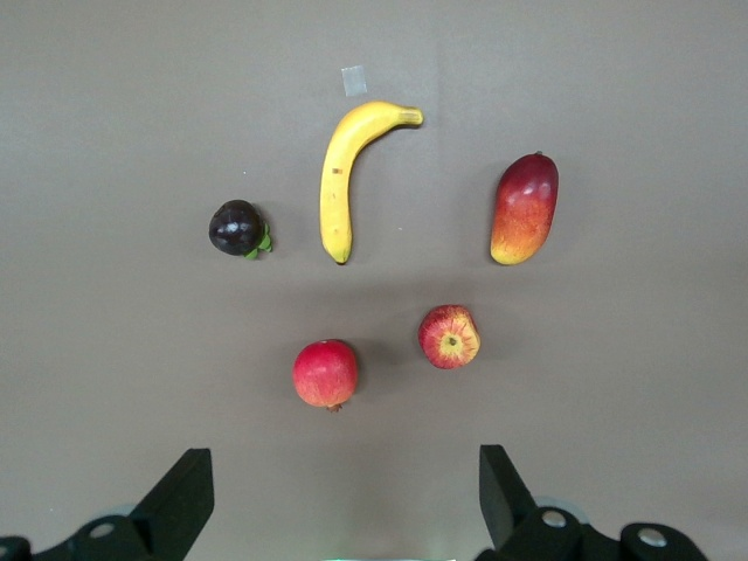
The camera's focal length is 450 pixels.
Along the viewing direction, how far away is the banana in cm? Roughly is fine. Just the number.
48
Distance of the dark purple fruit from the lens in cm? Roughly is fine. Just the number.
49
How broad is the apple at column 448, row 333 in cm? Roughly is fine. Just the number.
6
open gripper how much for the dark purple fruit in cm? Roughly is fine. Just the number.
6
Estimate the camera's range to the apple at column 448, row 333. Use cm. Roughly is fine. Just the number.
50
